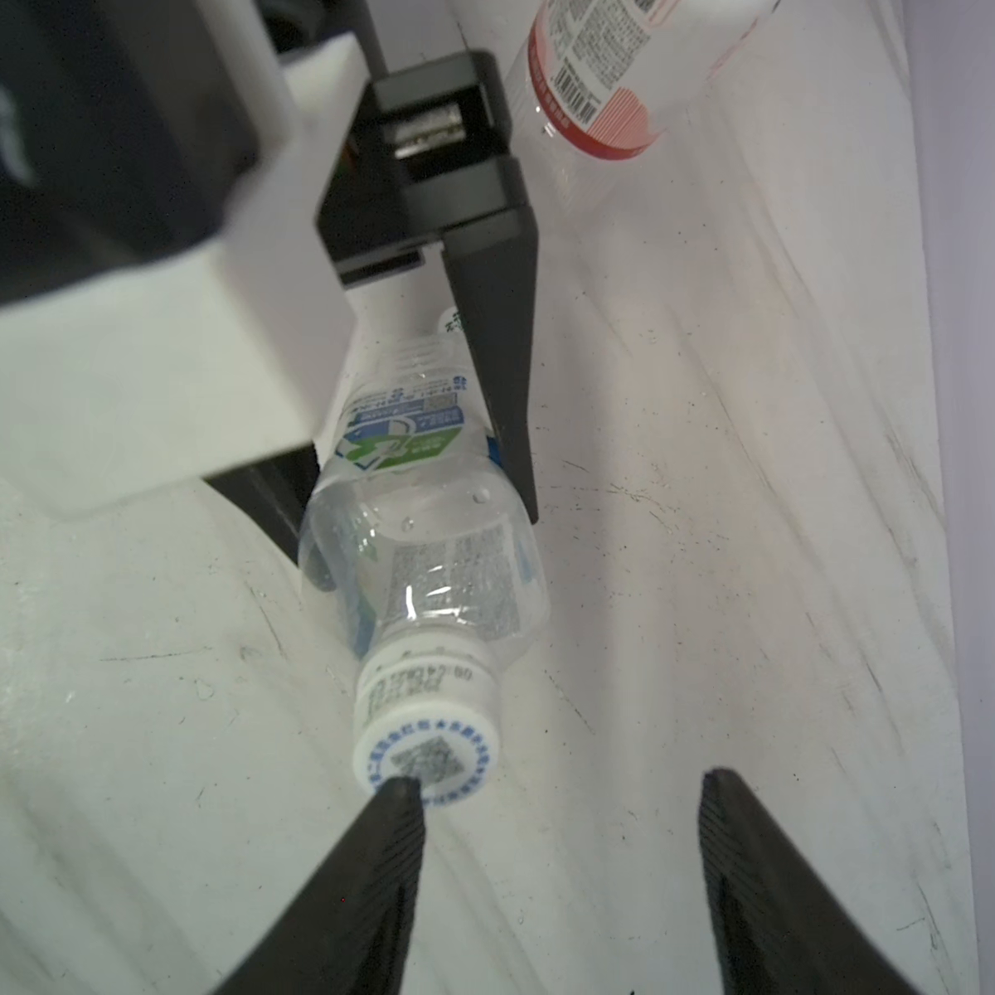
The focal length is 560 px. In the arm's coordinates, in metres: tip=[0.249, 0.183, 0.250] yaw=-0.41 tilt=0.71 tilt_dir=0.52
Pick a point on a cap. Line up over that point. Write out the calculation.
Cap: pixel (429, 740)
Going straight down, the gripper lands at: (511, 756)
Offset right in the picture ≈ -0.016 m
Offset up in the picture ≈ 0.005 m
Picture right, in the arm's axes = (cos(yaw), sin(yaw)) = (cos(-0.41), sin(-0.41)) = (0.917, -0.399)
Picture up, in the arm's axes = (-sin(yaw), cos(yaw)) = (0.399, 0.917)
Move = offset right × picture right + offset up × picture up = -0.016 × (0.917, -0.399) + 0.005 × (0.399, 0.917) = (-0.013, 0.011) m
Goal = tip + move = (0.249, 0.183) + (-0.013, 0.011) = (0.236, 0.194) m
Length of the move = √((-0.013)² + 0.011²) = 0.017 m
Lined up before the move (within 0.02 m)? 0.017 < 0.02, so yes
